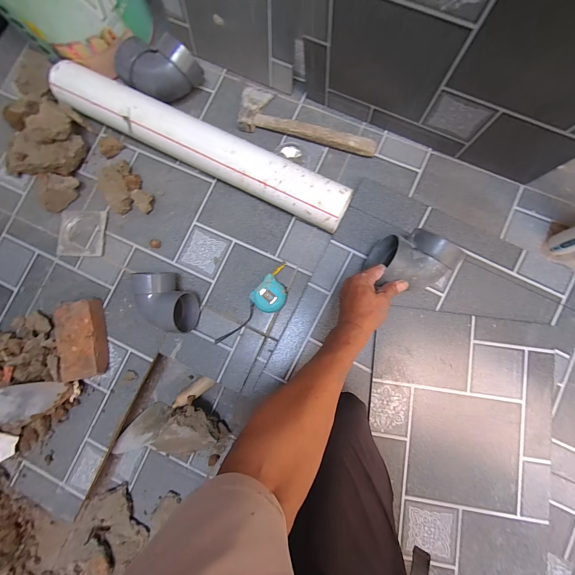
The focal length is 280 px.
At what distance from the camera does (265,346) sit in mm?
576

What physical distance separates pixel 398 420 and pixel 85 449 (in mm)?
631

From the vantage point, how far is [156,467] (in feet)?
2.122

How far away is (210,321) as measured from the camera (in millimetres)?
587

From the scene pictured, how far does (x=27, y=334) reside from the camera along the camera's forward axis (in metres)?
0.599

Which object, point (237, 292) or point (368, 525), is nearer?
point (368, 525)

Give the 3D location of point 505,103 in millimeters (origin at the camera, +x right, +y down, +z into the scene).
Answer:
(328, -277, 422)

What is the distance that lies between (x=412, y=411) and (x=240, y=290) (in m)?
0.411

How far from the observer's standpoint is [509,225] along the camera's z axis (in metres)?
0.567

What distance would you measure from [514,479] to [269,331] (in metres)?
0.524

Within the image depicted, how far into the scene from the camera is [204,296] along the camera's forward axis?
59.5 cm

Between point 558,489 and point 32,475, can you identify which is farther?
point 32,475

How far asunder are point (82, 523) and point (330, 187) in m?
0.908

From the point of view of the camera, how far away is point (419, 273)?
46.9 centimetres

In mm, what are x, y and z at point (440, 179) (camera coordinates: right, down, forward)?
(319, -226, 587)

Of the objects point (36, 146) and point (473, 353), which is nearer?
point (473, 353)

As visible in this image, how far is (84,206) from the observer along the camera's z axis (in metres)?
0.640

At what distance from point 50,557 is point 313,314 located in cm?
79.5

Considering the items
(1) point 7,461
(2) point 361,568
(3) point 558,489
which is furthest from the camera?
(1) point 7,461

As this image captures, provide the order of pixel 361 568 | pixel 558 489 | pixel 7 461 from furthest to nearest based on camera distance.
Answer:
pixel 7 461 → pixel 558 489 → pixel 361 568

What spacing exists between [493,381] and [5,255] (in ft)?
3.498

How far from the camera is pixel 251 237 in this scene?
60.6cm

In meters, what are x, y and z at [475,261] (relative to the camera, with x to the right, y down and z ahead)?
(0.372, -0.051, 0.556)
